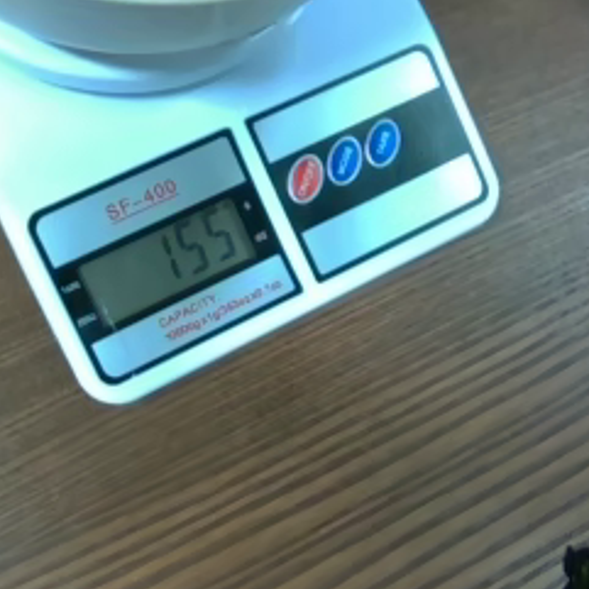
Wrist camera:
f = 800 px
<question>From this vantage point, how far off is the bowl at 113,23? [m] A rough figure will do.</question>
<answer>0.17 m.</answer>
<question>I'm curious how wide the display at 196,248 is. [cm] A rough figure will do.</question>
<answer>2 cm.</answer>
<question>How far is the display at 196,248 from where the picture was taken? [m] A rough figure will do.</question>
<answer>0.24 m.</answer>
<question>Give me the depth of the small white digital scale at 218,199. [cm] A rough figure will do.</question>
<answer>24 cm.</answer>
